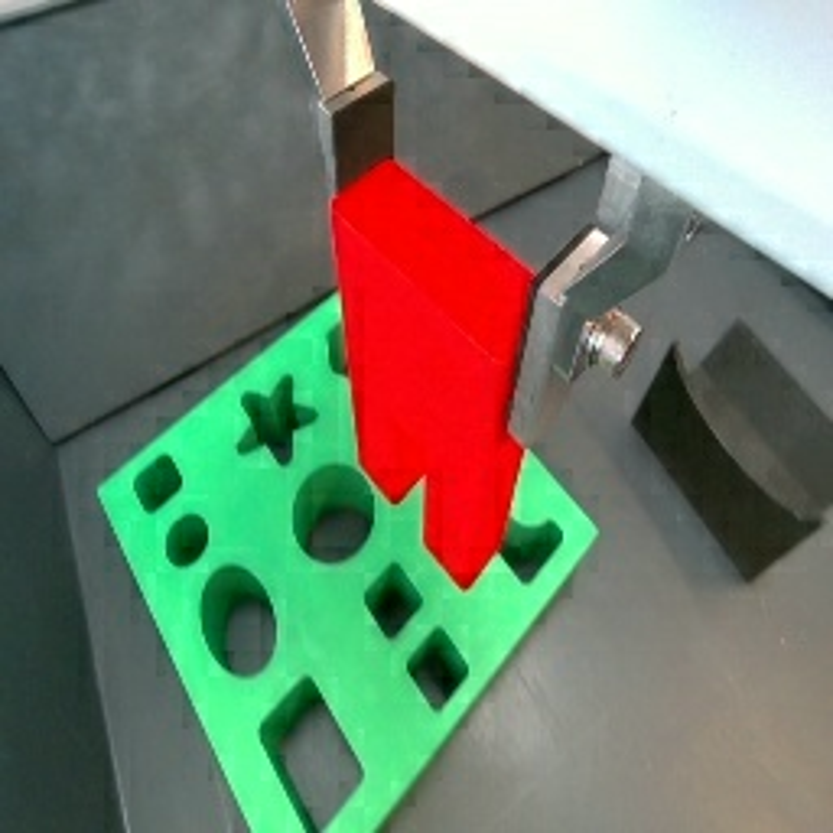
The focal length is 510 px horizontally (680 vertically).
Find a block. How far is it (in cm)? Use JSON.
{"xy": [235, 505], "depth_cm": 32.4}
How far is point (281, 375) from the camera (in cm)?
36.7
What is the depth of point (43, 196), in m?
0.369
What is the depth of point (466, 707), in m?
0.277
